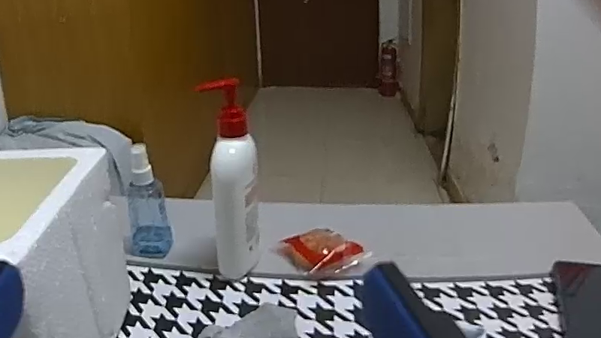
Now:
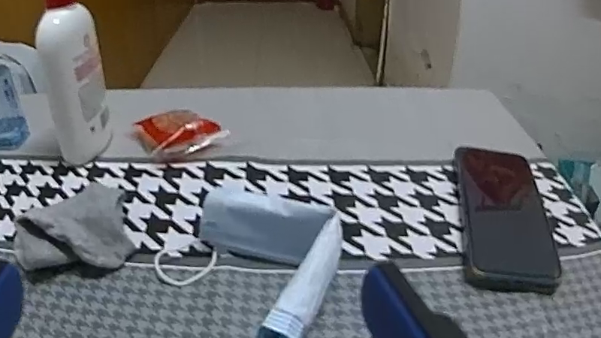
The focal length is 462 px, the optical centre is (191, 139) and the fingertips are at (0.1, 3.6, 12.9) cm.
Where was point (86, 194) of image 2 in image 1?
[265, 314]
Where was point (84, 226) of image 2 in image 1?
out of view
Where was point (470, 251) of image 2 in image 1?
out of view
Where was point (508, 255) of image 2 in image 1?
out of view
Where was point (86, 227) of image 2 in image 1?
out of view
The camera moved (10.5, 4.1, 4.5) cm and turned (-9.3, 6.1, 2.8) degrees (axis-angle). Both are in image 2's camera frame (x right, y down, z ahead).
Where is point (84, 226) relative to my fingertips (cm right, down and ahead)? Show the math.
Match in image 1: out of view, so can't triangulate
Depth ~ 31.0 cm
Right of the camera ~ -7.4 cm
Down from the camera ~ 6.1 cm
Offset = (right, down, depth) - fingertips = (-7.4, 6.1, 31.0) - (0.1, 3.6, 12.9) = (-7.5, 2.5, 18.1) cm
Would the fingertips close on that exact spot? no
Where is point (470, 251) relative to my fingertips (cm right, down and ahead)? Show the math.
Match in image 1: out of view, so can't triangulate
Depth ~ 26.5 cm
Right of the camera ~ 19.0 cm
Down from the camera ~ 7.7 cm
Offset = (right, down, depth) - fingertips = (19.0, 7.7, 26.5) - (0.1, 3.6, 12.9) = (18.9, 4.1, 13.6) cm
Would the fingertips close on that exact spot? no
